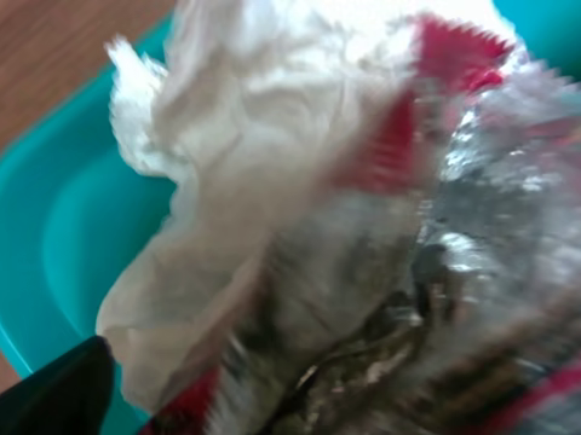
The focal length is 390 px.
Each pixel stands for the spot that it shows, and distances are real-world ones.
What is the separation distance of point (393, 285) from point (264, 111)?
1.87 inches

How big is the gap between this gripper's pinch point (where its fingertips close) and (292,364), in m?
0.026

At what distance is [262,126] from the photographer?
0.296 ft

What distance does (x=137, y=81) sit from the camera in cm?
9.8

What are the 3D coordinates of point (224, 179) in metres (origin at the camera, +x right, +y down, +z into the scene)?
(-0.016, -0.009, 0.092)

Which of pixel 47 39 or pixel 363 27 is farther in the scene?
pixel 47 39

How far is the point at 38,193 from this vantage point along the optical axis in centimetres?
11.9

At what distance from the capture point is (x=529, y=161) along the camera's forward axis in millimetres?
72

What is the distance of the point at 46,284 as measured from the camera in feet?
0.416

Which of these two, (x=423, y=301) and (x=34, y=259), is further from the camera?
(x=34, y=259)

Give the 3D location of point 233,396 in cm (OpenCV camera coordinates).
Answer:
(-1.1, 3.4, 7.3)

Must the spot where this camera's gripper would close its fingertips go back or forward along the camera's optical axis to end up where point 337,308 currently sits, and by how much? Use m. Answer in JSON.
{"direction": "back", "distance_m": 0.023}

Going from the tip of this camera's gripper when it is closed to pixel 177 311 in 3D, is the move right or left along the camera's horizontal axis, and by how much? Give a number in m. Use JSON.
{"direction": "left", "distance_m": 0.018}

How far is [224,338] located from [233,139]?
1.78 inches

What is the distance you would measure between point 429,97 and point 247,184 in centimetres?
4.1

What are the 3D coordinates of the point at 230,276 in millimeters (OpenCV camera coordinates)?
(-14, 13, 89)

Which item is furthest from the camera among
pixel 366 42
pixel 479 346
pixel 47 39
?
pixel 47 39

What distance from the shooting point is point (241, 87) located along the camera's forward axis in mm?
91

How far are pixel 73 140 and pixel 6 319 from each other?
6.1 centimetres

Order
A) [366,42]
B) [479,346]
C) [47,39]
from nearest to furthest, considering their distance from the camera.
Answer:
1. [479,346]
2. [366,42]
3. [47,39]

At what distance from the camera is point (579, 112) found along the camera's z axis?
3.00 inches

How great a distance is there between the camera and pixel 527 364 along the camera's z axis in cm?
5.7

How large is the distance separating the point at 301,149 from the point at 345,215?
0.068 feet

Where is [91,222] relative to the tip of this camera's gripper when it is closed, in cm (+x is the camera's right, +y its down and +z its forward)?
(-5.6, -3.2, 2.9)

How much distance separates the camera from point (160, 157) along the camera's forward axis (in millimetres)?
104
